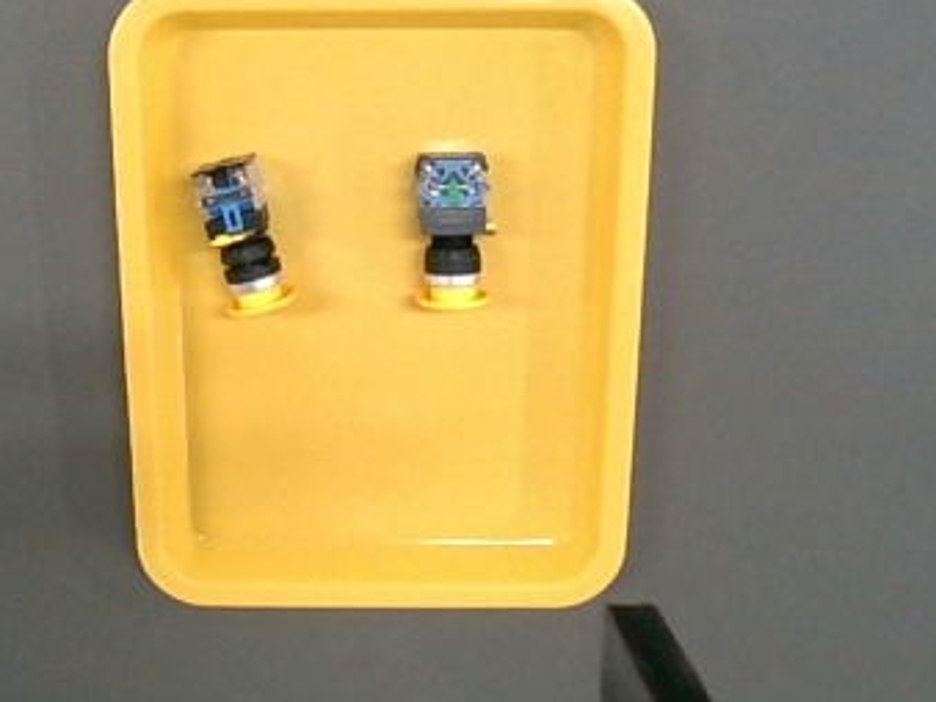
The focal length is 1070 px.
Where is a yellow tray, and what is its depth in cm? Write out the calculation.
Location: (352, 443)
Edge pixels: (122, 292), (639, 292)
Span in the image = 639 - 122 = 517 px
Physical span ≈ 26.1 cm
Distance = focal length × physical span / span in the image = 1070 × 26.1 / 517 = 54.0 cm
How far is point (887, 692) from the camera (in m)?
0.618
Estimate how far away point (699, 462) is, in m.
0.588
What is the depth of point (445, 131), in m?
0.547
